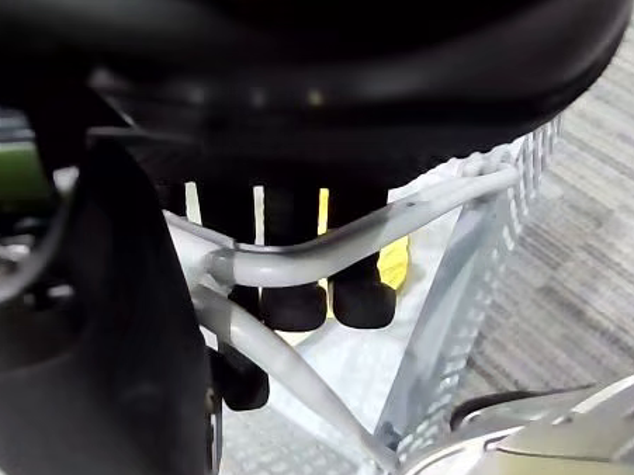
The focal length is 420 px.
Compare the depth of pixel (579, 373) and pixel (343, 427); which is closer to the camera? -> pixel (343, 427)
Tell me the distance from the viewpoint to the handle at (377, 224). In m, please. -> 0.104 m
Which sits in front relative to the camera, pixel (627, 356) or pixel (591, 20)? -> pixel (591, 20)
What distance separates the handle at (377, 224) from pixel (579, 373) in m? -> 0.590 m
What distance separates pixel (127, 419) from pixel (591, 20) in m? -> 0.077 m
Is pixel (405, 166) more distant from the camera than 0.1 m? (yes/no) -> no
